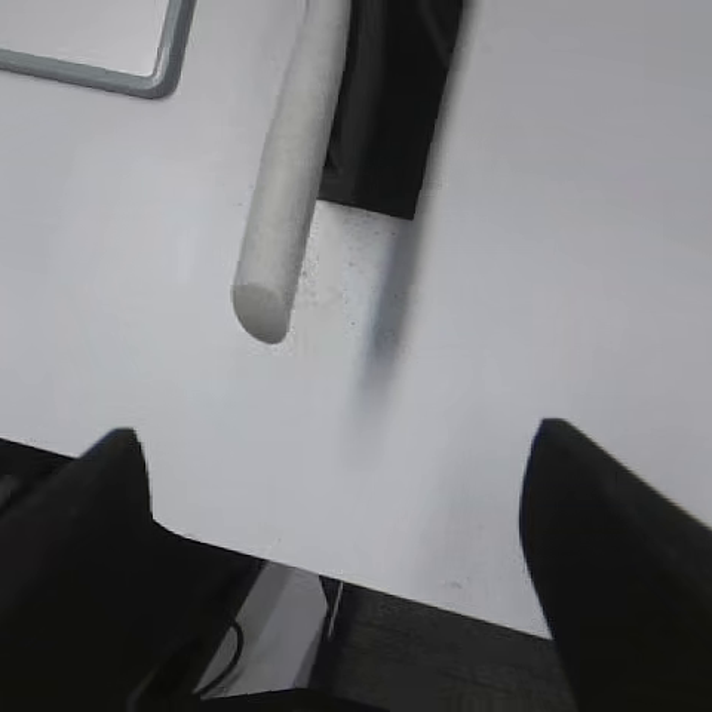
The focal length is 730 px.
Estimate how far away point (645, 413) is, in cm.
35.6
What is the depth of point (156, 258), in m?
0.379
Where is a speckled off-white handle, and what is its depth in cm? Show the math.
Position in the image: (294, 149)
Opposite edges: (261, 161), (321, 174)
Apparent size = sqrt((321 - 261)**2 + (174 - 161)**2) = 61 px
Real size ~ 2.0 cm
Depth = focal length * real size / apparent size = 730 * 2.0 / 61 = 23.9 cm
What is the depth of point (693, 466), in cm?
35.3
